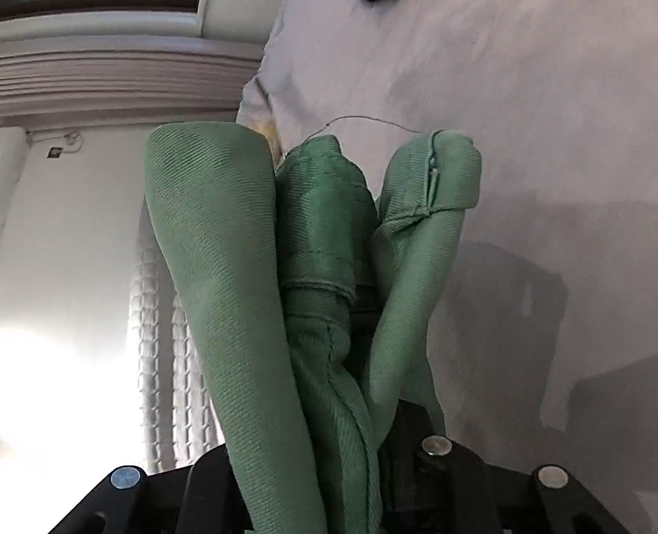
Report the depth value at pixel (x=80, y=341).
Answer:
about 1.51 metres
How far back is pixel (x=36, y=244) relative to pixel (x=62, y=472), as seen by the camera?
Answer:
about 0.40 metres
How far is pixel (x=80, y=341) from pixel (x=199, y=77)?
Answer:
about 1.47 metres
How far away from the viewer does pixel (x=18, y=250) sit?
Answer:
about 1.57 metres
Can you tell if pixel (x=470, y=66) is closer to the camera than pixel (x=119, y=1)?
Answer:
yes
